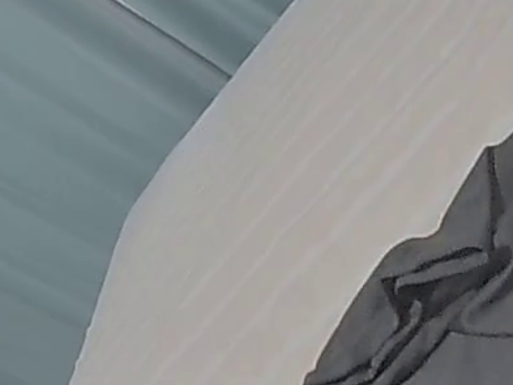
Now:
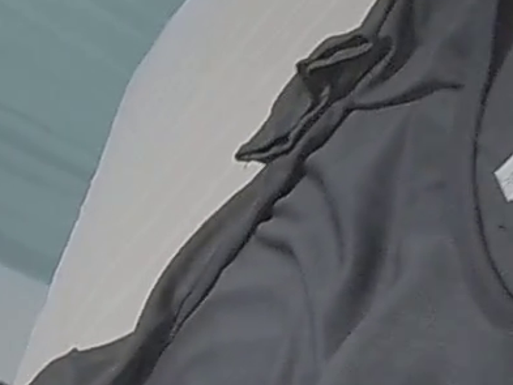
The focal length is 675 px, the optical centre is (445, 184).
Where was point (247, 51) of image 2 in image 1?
[281, 214]
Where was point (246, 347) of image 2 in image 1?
out of view
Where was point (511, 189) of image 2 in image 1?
out of view
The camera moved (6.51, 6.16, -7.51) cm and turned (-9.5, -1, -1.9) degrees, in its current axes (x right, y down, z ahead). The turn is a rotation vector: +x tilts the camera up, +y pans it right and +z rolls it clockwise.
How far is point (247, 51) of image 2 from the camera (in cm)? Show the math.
Same point in image 1: (281, 214)
Lens distortion: too large to triangulate
Depth ≈ 69.2 cm
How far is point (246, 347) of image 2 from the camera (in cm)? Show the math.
Same point in image 1: out of view, so can't triangulate
Depth ≈ 35.3 cm
